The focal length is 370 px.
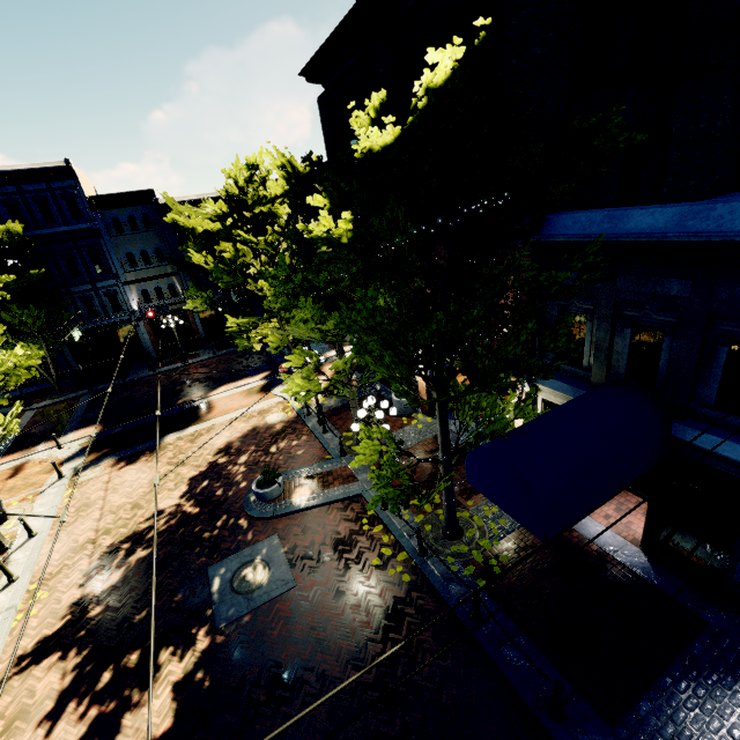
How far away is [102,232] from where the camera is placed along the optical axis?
1057 inches

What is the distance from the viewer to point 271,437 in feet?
54.4

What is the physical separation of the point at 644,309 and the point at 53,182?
111 ft

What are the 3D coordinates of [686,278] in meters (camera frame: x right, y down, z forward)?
(5.64, -1.64, 6.59)

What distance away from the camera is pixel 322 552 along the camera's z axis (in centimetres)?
1053

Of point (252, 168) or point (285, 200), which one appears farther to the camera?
point (285, 200)

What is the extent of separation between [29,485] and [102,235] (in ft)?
62.5

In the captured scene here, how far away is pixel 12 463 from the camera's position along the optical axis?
58.6ft

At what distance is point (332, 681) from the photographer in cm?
758

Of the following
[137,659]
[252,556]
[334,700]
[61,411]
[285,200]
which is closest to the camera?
[334,700]

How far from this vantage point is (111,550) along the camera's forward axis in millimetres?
11797

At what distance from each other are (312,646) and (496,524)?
5558mm

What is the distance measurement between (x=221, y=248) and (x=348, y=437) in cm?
1061

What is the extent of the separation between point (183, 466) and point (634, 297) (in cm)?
1641

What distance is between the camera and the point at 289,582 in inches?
385

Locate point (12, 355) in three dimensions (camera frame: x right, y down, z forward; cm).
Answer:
(-1161, -47, 1201)

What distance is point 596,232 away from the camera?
7250 mm

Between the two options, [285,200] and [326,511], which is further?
[285,200]

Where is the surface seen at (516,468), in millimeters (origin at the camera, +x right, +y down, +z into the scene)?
(2478, 1675, 6270)

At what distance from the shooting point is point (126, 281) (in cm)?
2823

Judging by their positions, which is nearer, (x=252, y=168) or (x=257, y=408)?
(x=252, y=168)

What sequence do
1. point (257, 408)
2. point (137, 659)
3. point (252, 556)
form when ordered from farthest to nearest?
point (257, 408) → point (252, 556) → point (137, 659)

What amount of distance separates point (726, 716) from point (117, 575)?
1417cm
